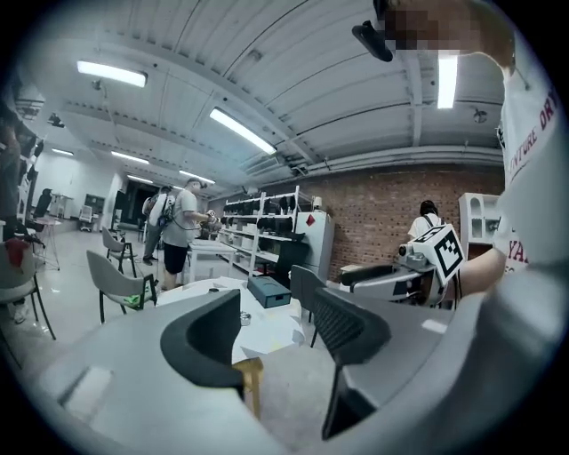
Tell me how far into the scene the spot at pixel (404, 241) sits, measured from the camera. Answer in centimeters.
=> 167.2cm
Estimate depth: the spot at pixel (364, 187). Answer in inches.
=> 87.9in
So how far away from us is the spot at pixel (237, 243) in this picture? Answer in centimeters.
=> 351.8cm
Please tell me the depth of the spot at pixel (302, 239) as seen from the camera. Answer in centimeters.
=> 222.6cm
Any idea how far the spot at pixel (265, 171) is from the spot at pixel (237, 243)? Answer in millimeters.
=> 2071mm
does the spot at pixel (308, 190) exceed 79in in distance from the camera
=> yes
